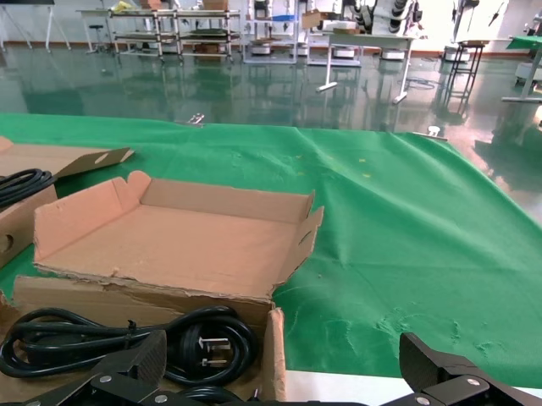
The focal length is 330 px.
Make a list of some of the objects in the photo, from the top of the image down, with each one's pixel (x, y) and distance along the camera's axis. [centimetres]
1. open cardboard box: [311, 19], 326.9 cm
2. metal shelf rack: [250, 23], 483.6 cm
3. metal shelf rack: [156, 35], 492.2 cm
4. metal shelf rack: [226, 36], 481.5 cm
5. metal shelf rack: [314, 40], 464.5 cm
6. white table: [405, 43], 298.7 cm
7. stool: [478, 46], 376.8 cm
8. black power cable: [16, 187], 37.0 cm
9. open cardboard box: [16, 221], 36.2 cm
10. green table: [412, 236], 40.4 cm
11. open cardboard box: [144, 249], 34.3 cm
12. black power cable: [47, 341], 25.5 cm
13. white table: [301, 386], 24.5 cm

